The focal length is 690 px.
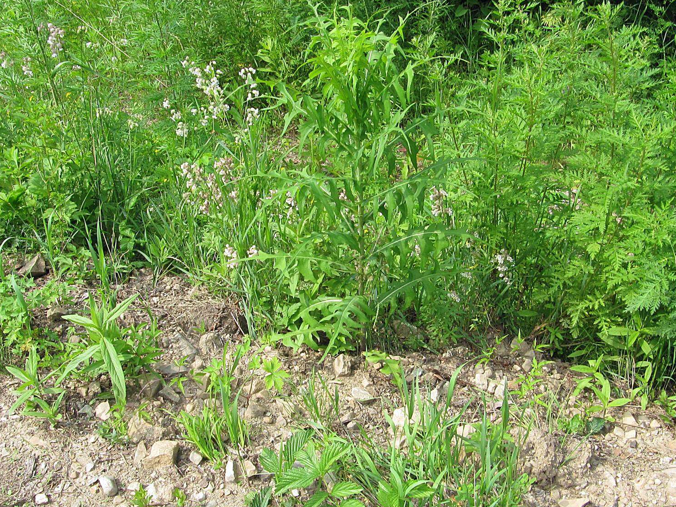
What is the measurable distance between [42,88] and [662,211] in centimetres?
359

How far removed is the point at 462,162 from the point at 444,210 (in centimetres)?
46

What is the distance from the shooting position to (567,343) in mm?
3074

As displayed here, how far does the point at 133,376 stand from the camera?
110 inches

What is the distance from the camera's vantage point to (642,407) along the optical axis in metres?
2.77

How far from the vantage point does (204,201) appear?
3.42m

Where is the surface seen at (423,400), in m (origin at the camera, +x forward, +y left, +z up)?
(2.66, -0.34, -0.58)

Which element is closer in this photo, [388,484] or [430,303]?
[388,484]

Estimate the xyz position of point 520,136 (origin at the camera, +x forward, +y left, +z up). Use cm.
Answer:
(276, -74, 48)

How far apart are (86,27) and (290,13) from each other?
153 cm

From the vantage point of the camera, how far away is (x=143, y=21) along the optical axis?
4677 mm

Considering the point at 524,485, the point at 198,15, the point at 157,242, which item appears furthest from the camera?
the point at 198,15

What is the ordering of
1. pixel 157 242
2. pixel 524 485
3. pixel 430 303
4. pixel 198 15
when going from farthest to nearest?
pixel 198 15, pixel 157 242, pixel 430 303, pixel 524 485

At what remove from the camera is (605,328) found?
8.96 ft

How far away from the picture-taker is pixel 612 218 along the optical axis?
2706mm

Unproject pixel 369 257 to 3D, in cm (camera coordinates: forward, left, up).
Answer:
(271, -13, -2)

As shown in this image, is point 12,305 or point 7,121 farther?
point 7,121

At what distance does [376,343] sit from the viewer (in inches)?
118

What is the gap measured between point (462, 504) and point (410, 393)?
528mm

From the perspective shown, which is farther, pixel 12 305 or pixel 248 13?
pixel 248 13

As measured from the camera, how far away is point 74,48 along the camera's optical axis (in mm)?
4536

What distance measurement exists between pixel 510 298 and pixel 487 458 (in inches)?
37.4

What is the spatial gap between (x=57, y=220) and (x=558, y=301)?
2380mm
